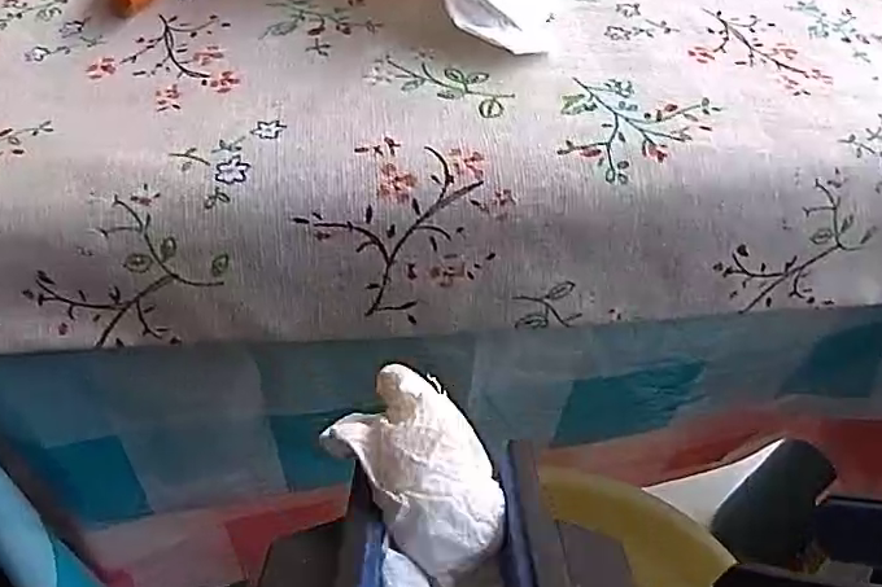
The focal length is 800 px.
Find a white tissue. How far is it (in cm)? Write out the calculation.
Position in the image: (419, 450)
Endpoints: (381, 414), (486, 560)
Size in pixels = sqrt((486 - 381)^2 + (560 - 414)^2) = 180 px
Actual size: about 2.4 cm
Depth = focal length * actual size / size in pixels = 800 * 2.4 / 180 = 10.7 cm
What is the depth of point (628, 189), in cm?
21.5
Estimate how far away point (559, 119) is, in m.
0.23
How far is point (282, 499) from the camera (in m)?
0.32
